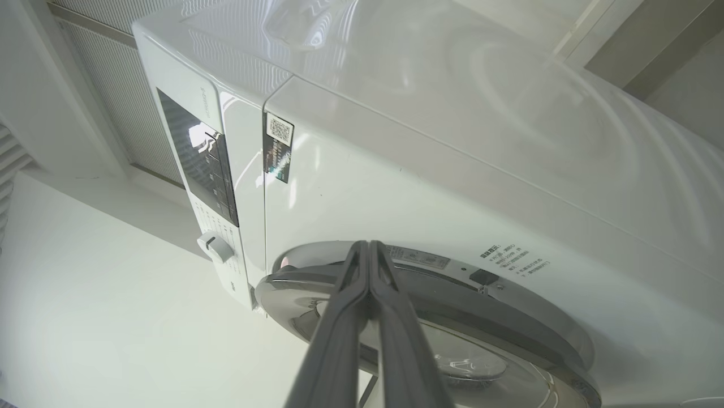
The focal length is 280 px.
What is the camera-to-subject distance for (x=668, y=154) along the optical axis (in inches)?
9.89
